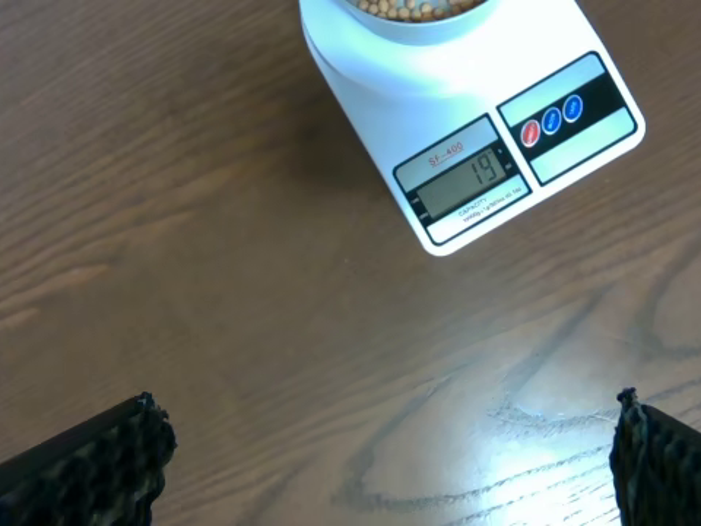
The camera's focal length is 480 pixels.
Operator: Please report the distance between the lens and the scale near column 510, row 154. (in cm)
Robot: It's about 27.5 centimetres away.
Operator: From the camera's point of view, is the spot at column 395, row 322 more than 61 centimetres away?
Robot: No.
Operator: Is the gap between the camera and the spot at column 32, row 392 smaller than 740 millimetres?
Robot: Yes.
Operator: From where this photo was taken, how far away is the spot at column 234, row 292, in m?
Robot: Roughly 0.324 metres from the viewpoint.
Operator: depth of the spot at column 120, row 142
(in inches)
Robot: It's about 13.6 inches away.
